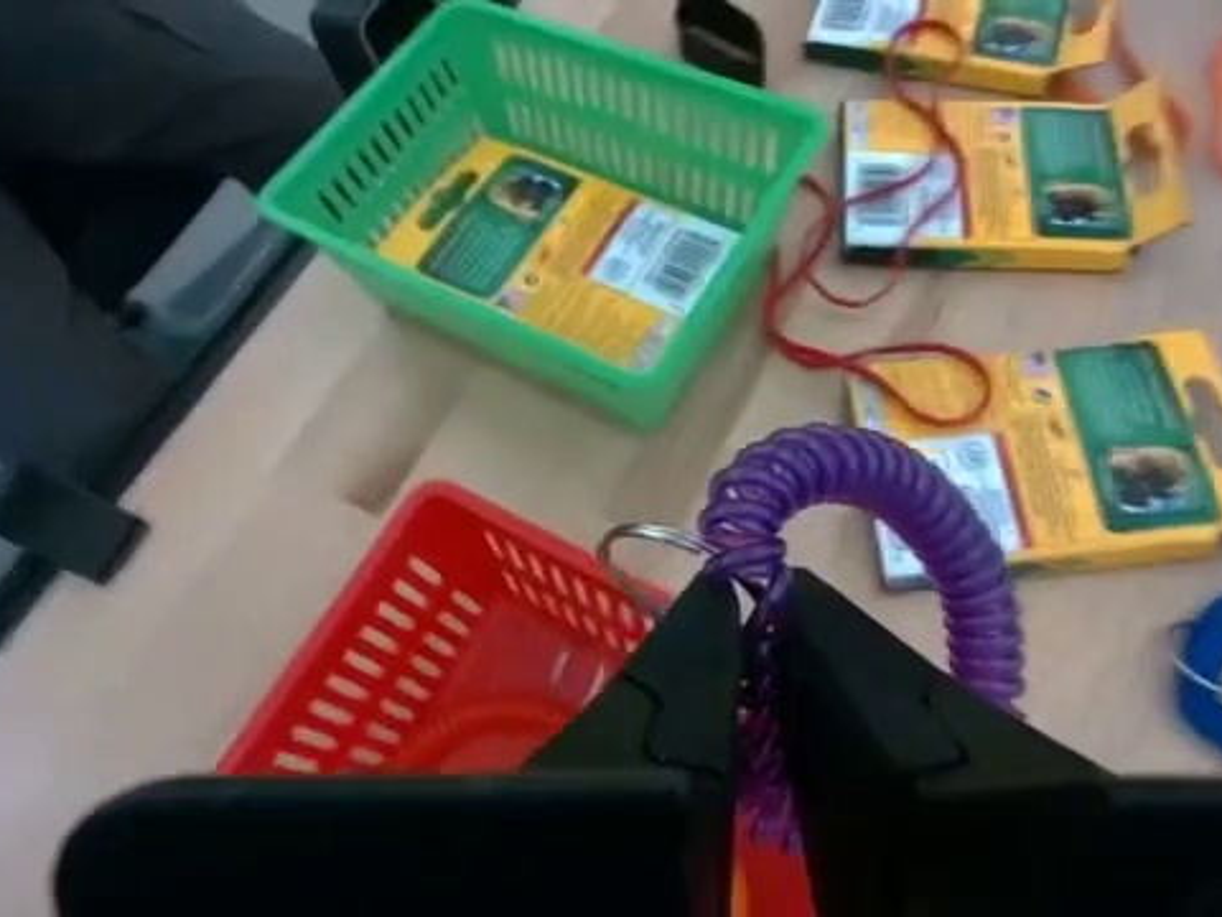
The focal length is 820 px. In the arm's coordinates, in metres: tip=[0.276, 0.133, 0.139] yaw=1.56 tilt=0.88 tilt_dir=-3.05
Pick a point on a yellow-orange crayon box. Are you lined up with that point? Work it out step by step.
Yellow-orange crayon box: at (1108, 469)
Spot straight below the gripper: (748, 602)
Gap right in the image ≈ 0.105 m
Gap up in the image ≈ 0.079 m
Image right, in the arm's axes = (cos(yaw), sin(yaw)) = (cos(1.56), sin(1.56)) = (0.011, 1.000)
Image up, in the arm's axes = (-sin(yaw), cos(yaw)) = (-1.000, 0.011)
Move = gap right * image right + gap up * image up = 0.105 * (0.011, 1.000) + 0.079 * (-1.000, 0.011) = (-0.078, 0.106) m
Target = tip + move = (0.276, 0.133) + (-0.078, 0.106) = (0.198, 0.239) m
Distance to move = sqrt((-0.078)^2 + 0.106^2) = 0.132 m
Lined up (within 0.02 m)? 0.132 >= 0.02, so no
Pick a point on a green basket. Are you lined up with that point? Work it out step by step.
Green basket: at (497, 75)
Spot straight below the gripper: (748, 602)
Gap right in the image ≈ -0.084 m
Gap up in the image ≈ 0.236 m
Image right, in the arm's axes = (cos(yaw), sin(yaw)) = (cos(1.56), sin(1.56)) = (0.011, 1.000)
Image up, in the arm's axes = (-sin(yaw), cos(yaw)) = (-1.000, 0.011)
Move = gap right * image right + gap up * image up = -0.084 * (0.011, 1.000) + 0.236 * (-1.000, 0.011) = (-0.237, -0.081) m
Target = tip + move = (0.276, 0.133) + (-0.237, -0.081) = (0.039, 0.052) m
Distance to move = sqrt((-0.237)^2 + (-0.081)^2) = 0.250 m
Lined up (within 0.02 m)? 0.250 >= 0.02, so no
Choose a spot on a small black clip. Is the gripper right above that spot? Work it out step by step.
Small black clip: at (724, 42)
Spot straight below the gripper: (748, 602)
Gap right in the image ≈ 0.000 m
Gap up in the image ≈ 0.277 m
Image right, in the arm's axes = (cos(yaw), sin(yaw)) = (cos(1.56), sin(1.56)) = (0.011, 1.000)
Image up, in the arm's axes = (-sin(yaw), cos(yaw)) = (-1.000, 0.011)
Move = gap right * image right + gap up * image up = 0.000 * (0.011, 1.000) + 0.277 * (-1.000, 0.011) = (-0.277, 0.003) m
Target = tip + move = (0.276, 0.133) + (-0.277, 0.003) = (-0.001, 0.136) m
Distance to move = sqrt((-0.277)^2 + 0.003^2) = 0.277 m
Lined up (within 0.02 m)? 0.277 >= 0.02, so no
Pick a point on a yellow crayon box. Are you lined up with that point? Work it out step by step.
Yellow crayon box: at (1024, 39)
Spot straight below the gripper: (748, 602)
Gap right in the image ≈ 0.118 m
Gap up in the image ≈ 0.266 m
Image right, in the arm's axes = (cos(yaw), sin(yaw)) = (cos(1.56), sin(1.56)) = (0.011, 1.000)
Image up, in the arm's axes = (-sin(yaw), cos(yaw)) = (-1.000, 0.011)
Move = gap right * image right + gap up * image up = 0.118 * (0.011, 1.000) + 0.266 * (-1.000, 0.011) = (-0.265, 0.121) m
Target = tip + move = (0.276, 0.133) + (-0.265, 0.121) = (0.011, 0.254) m
Distance to move = sqrt((-0.265)^2 + 0.121^2) = 0.291 m
Lined up (within 0.02 m)? 0.291 >= 0.02, so no
